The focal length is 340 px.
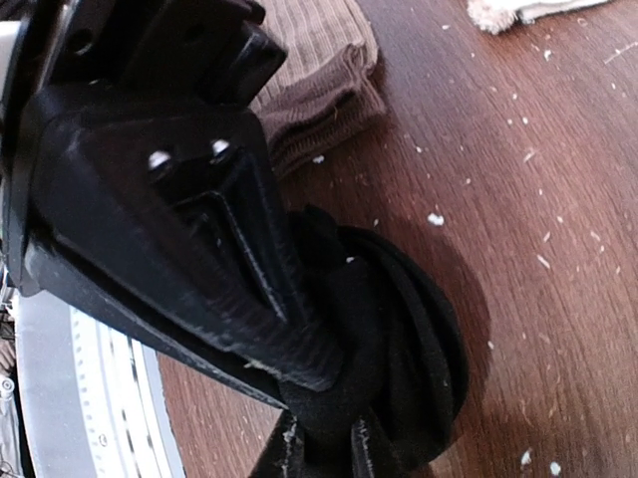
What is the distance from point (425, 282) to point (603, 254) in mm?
52

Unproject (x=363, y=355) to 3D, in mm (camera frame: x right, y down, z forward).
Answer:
(10, 29, 80)

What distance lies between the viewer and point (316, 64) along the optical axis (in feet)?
0.409

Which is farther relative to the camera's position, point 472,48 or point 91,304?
point 472,48

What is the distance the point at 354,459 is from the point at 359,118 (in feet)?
0.326

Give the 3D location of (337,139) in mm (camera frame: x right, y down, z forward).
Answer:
(5, -34, 118)

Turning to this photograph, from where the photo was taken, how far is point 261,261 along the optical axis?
85 mm

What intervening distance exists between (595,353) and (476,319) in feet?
0.120

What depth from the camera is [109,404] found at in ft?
0.595

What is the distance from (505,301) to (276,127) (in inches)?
3.73

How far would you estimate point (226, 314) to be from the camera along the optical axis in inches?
2.40

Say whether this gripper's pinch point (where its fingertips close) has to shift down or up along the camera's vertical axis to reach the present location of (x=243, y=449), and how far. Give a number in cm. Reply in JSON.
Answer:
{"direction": "down", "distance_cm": 3.3}

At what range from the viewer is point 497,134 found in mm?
90

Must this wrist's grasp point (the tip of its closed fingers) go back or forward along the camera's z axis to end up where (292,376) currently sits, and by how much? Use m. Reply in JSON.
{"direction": "back", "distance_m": 0.020}

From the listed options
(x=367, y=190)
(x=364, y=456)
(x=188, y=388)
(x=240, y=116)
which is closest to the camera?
(x=364, y=456)

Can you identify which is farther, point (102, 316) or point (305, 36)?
point (305, 36)

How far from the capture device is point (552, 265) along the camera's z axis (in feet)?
0.252

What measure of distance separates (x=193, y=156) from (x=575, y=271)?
0.099 metres

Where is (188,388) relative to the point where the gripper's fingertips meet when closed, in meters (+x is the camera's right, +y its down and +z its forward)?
(-0.066, 0.017, 0.049)

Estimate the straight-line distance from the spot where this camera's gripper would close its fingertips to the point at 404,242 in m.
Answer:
0.058

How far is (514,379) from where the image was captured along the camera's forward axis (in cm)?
7.6

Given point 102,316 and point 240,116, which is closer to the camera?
point 102,316

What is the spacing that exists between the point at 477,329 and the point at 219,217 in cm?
7.8

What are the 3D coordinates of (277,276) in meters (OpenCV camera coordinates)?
(-0.011, 0.010, 0.083)

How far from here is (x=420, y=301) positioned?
0.085 meters

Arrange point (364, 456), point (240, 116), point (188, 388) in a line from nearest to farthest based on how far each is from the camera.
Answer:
1. point (364, 456)
2. point (240, 116)
3. point (188, 388)

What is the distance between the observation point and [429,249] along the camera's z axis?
0.096 metres
